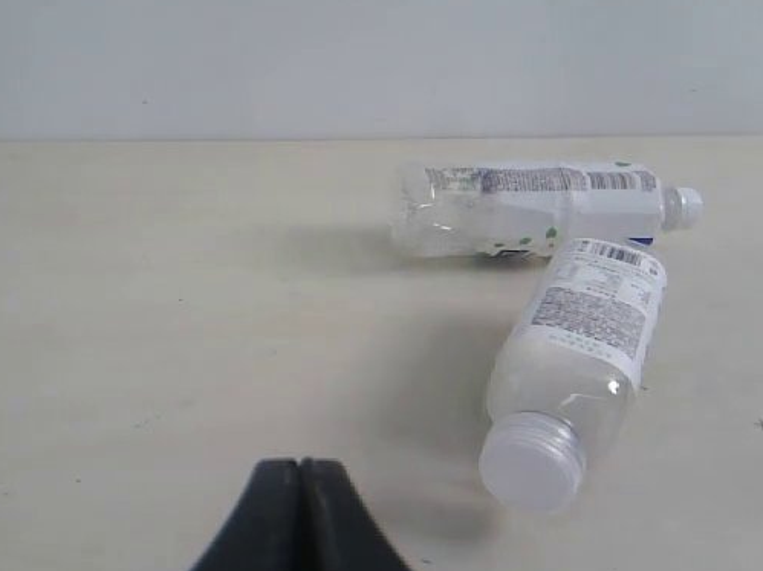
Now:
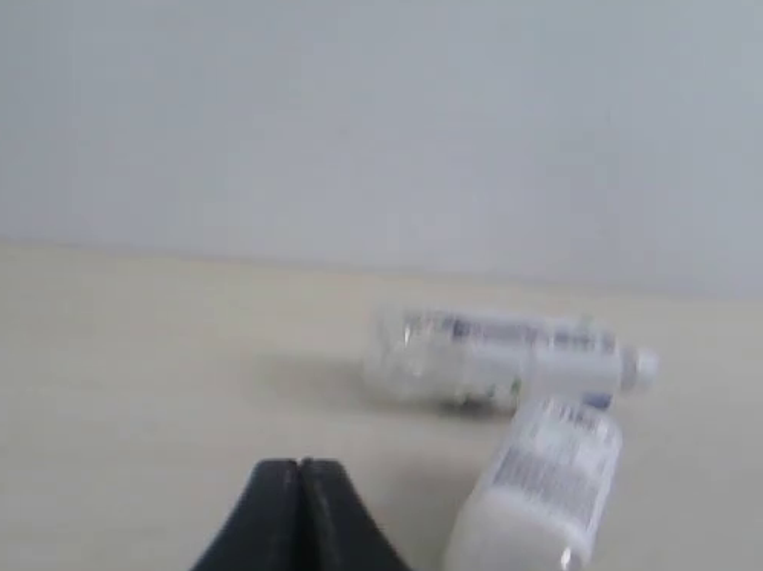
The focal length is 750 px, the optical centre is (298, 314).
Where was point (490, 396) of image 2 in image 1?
[524, 244]
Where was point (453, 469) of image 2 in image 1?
[489, 321]
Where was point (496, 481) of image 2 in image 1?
[533, 324]
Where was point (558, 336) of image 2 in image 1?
[595, 176]
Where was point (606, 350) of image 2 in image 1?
[646, 187]
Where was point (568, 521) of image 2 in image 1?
[613, 352]
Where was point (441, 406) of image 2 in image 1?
[474, 259]
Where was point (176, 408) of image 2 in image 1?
[203, 284]
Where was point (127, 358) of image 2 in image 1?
[148, 239]
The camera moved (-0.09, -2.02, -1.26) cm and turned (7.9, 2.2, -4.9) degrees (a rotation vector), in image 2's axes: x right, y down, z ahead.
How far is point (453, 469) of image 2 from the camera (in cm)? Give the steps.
Match in image 1: (489, 321)
Lens distortion: small
With the camera's turn undone = (489, 321) rotated by (-7.9, -2.2, 4.9) degrees = (455, 440)
Shift in y = 440 - 469 = -29 px
Pixels from centre = 440 - 314 = 126 px
Depth = (focal length * move down - pixels from centre * move ahead) / shift = (750 * (-2.02) - 126 * (-1.26)) / (-29) = (-1515 - (-158.76)) / (-29) = -1356.24 / (-29) = 46.8 cm
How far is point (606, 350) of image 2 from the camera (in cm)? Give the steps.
Match in image 1: (646, 187)
Lens distortion: small
With the camera's turn undone = (646, 187) rotated by (-7.9, -2.2, 4.9) degrees = (613, 321)
Shift in y = 321 - 350 = -29 px
Pixels from centre = 321 - 314 = 7 px
Depth = (focal length * move down - pixels from centre * move ahead) / shift = (750 * (-2.02) - 7 * (-1.26)) / (-29) = (-1515 - (-8.82)) / (-29) = -1506.18 / (-29) = 51.9 cm
